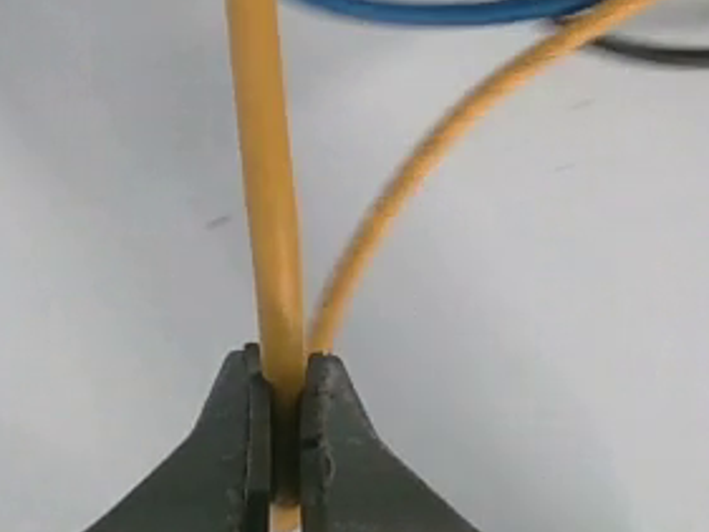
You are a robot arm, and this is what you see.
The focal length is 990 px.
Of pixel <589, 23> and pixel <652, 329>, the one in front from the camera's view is pixel <589, 23>.
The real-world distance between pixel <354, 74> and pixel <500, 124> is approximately 4.4cm.
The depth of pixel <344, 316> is 32.0cm.
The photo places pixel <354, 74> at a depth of 26.4cm.
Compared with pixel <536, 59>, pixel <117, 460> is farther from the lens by 11.8cm.
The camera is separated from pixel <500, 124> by 27.6cm.
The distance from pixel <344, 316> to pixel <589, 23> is 12.6cm.
